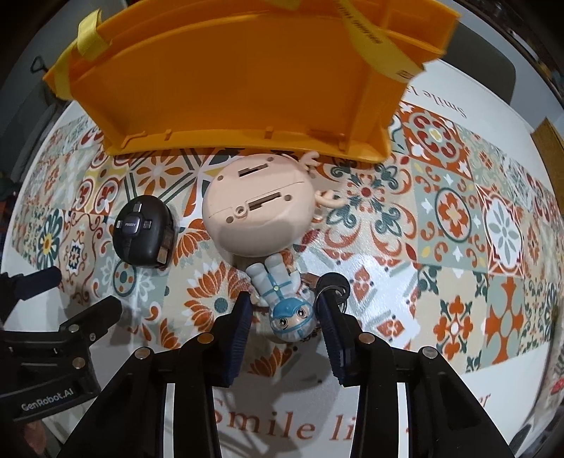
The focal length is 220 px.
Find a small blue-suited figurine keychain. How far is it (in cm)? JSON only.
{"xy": [286, 303], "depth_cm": 11.2}
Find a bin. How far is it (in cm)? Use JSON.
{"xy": [235, 88], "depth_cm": 11.3}
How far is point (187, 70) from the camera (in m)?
0.093
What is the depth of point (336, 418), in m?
0.114
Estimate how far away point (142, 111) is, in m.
0.129
